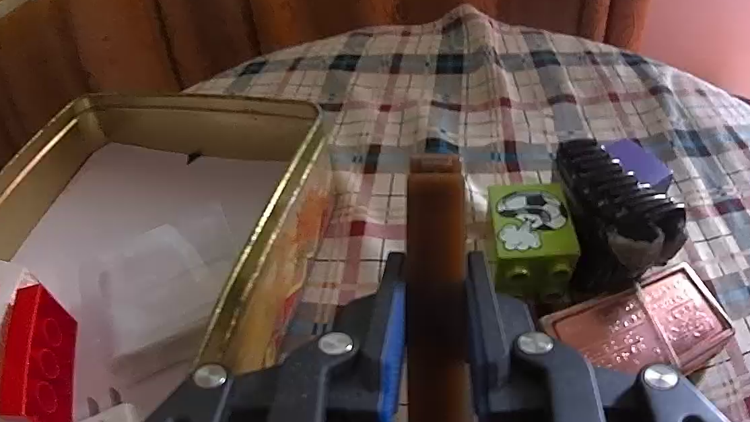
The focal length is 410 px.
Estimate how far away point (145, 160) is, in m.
0.21
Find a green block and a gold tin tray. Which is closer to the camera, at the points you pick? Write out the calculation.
Green block: at (534, 249), depth ~ 14.1 cm
Gold tin tray: at (231, 127), depth ~ 20.2 cm
Depths: 14.1 < 20.2
Closer to the camera: green block
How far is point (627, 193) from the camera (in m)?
0.14
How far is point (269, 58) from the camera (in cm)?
32.3
